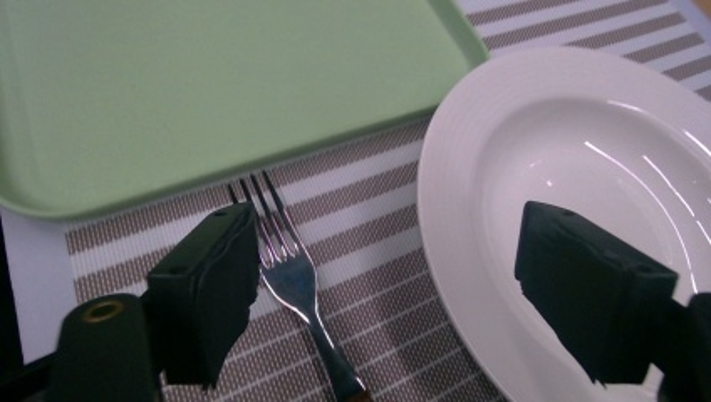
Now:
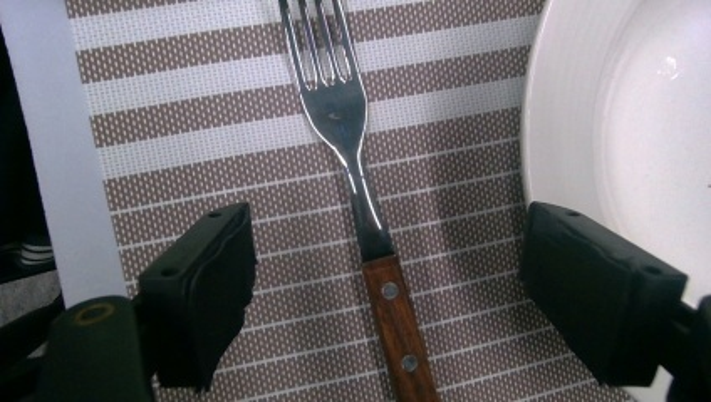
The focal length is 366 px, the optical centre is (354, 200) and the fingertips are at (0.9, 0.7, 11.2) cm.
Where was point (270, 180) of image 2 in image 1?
[247, 348]
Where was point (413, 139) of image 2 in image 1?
[357, 287]
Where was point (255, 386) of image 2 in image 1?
out of view
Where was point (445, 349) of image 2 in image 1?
out of view
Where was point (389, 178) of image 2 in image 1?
[345, 323]
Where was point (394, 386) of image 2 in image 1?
out of view
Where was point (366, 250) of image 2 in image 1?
[340, 392]
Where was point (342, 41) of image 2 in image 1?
[287, 227]
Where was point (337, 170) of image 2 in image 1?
[302, 326]
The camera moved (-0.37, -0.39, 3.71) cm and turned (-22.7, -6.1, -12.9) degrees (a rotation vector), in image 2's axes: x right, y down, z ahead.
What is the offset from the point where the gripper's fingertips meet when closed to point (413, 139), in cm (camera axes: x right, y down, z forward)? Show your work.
Same point in image 1: (357, 287)
Lens distortion: small
With the camera's turn undone = (357, 287) rotated by (22.7, 6.1, 12.9) degrees = (393, 144)
Parallax in x = 393 − 413 = -20 px
Pixels from centre = 393 − 354 = 39 px
Depth = (focal length × move right − pixels from centre × move ahead) ÷ parallax = (366 × (-0.37) − 39 × 3.71) ÷ (-20) = (-135.42 − 144.69) ÷ (-20) = -280.11 ÷ (-20) = 14.0 cm
Right of the camera = (x − centre x) × depth ÷ focal length = (413 − 354) × 14.0 ÷ 366 = 2.3 cm
Down from the camera = (y − centre y) × depth ÷ focal length = (139 − 200) × 14.0 ÷ 366 = -2.3 cm
Offset = (right, down, depth) − fingertips = (2.3, -2.3, 14.0) − (0.9, 0.7, 11.2) = (1.4, -3.0, 2.8) cm
Would the fingertips close on that exact spot? no
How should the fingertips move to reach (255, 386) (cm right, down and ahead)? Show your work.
Same point in image 1: out of view, so can't triangulate
Depth ≈ 13.5 cm
Right of the camera = (x − centre x) × depth ÷ focal length = (255 − 354) × 13.5 ÷ 366 = -3.7 cm
Down from the camera = (y − centre y) × depth ÷ focal length = (386 − 200) × 13.5 ÷ 366 = 6.9 cm
Offset = (right, down, depth) − fingertips = (-3.7, 6.9, 13.5) − (0.9, 0.7, 11.2) = (-4.6, 6.2, 2.3) cm
Would the fingertips close on that exact spot? no
